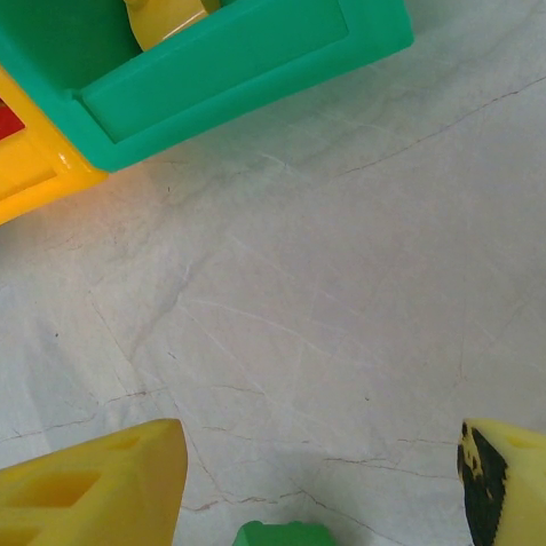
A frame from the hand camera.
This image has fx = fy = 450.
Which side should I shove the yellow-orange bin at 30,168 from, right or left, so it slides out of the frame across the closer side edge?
right

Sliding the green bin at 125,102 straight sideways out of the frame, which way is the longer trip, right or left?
right

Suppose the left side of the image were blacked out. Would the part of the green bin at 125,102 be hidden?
yes

